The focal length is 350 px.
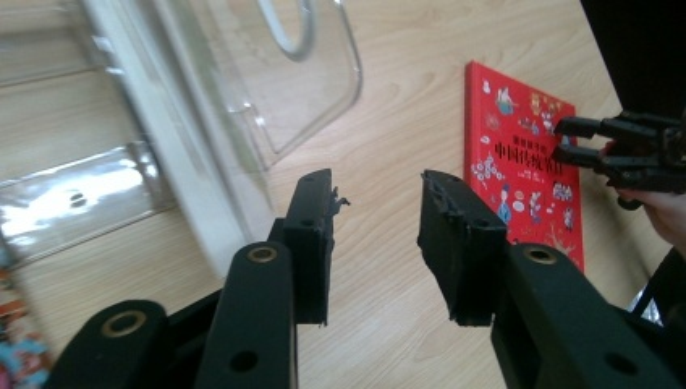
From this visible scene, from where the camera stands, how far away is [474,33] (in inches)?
15.44

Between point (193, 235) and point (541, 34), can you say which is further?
point (541, 34)

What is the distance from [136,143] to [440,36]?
0.305m

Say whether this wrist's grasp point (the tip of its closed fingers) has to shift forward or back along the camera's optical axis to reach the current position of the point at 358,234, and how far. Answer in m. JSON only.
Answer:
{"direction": "forward", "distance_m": 0.178}

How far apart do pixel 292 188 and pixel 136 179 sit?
0.104m

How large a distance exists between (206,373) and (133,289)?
20.4 centimetres

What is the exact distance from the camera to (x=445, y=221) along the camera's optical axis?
0.091m

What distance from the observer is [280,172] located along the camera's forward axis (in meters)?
0.268

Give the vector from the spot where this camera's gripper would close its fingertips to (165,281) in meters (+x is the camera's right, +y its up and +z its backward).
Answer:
(-0.123, -0.053, -0.112)

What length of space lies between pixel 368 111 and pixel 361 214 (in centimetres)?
9.3

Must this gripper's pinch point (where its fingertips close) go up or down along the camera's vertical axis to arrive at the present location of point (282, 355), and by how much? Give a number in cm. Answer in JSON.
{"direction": "down", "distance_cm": 2.1}

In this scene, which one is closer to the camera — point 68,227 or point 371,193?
point 68,227

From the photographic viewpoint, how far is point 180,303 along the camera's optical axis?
0.225 metres

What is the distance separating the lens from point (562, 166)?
408 mm

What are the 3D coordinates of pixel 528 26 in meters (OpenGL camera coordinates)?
(0.234, 0.211, -0.440)

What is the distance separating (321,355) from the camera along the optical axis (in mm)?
260

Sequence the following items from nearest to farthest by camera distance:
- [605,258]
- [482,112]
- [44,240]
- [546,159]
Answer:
[44,240]
[482,112]
[546,159]
[605,258]

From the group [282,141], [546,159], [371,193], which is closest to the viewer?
[282,141]

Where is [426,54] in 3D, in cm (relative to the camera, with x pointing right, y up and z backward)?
(8.4, 14.2, -35.4)

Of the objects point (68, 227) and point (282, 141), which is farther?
point (282, 141)

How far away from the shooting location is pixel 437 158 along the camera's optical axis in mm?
339

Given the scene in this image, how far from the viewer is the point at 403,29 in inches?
13.62

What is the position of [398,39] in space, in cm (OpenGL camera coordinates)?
(5.4, 15.1, -34.1)

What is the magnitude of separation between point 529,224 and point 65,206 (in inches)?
15.57

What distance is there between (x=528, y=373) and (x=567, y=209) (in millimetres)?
399

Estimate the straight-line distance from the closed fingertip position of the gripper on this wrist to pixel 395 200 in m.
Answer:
0.202

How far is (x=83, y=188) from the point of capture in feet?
0.695
